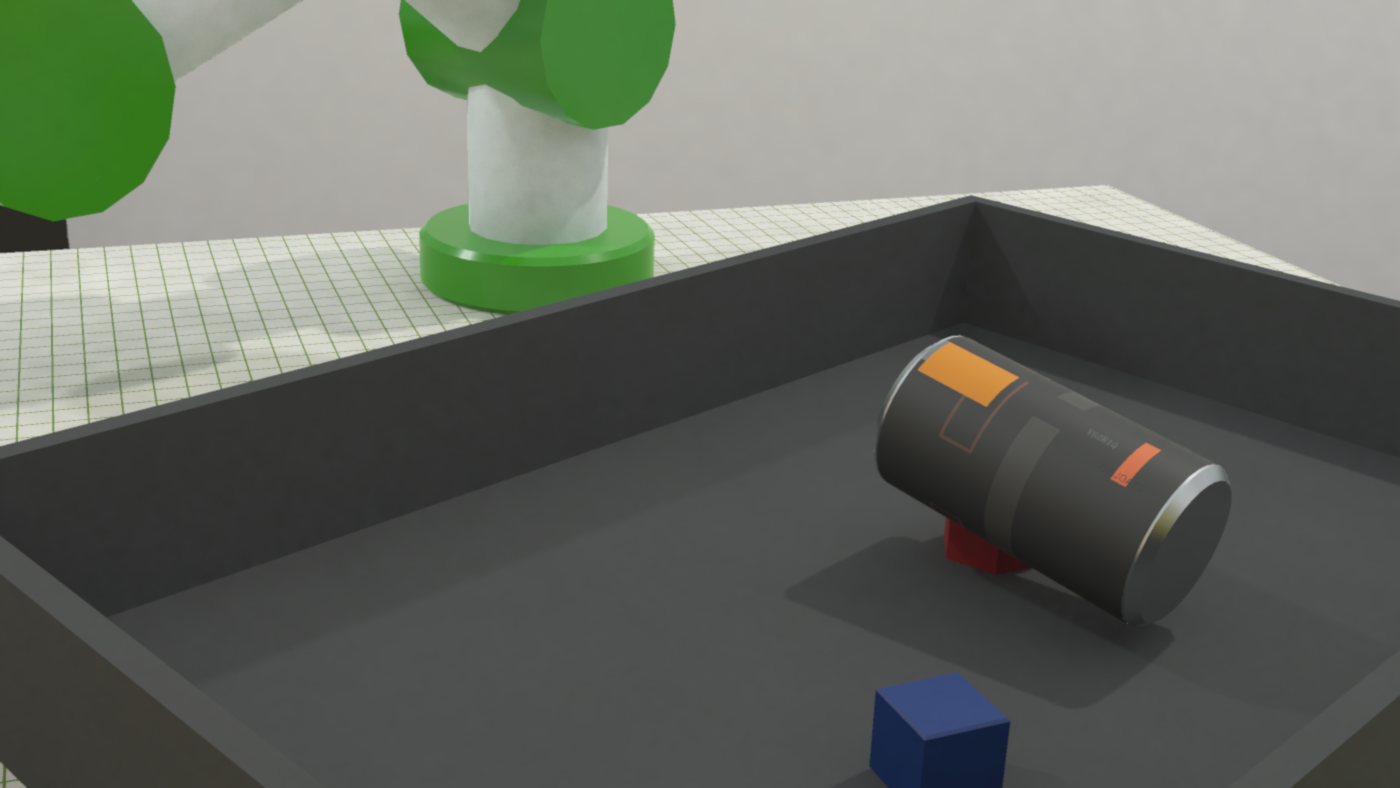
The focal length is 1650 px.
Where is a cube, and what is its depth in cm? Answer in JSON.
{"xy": [938, 735], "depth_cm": 49.5}
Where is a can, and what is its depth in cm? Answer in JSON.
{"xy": [1053, 478], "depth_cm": 59.0}
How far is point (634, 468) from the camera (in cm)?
74.4
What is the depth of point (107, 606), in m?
0.602
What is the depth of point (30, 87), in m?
0.712
